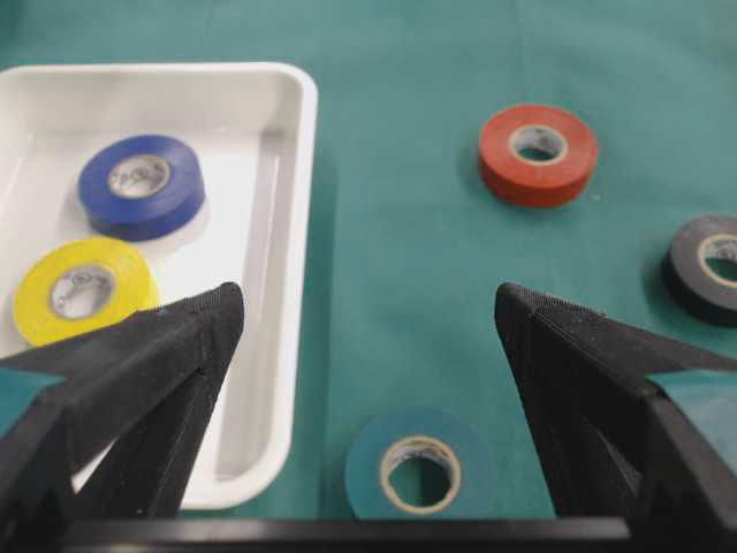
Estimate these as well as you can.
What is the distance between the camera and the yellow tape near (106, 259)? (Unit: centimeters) It's 41.8 cm away.
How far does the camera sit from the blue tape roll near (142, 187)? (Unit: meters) Looks like 0.469 m.
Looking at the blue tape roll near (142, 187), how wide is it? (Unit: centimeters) My estimate is 7.2 cm.
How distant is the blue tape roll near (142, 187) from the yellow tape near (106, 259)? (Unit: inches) 2.8 in
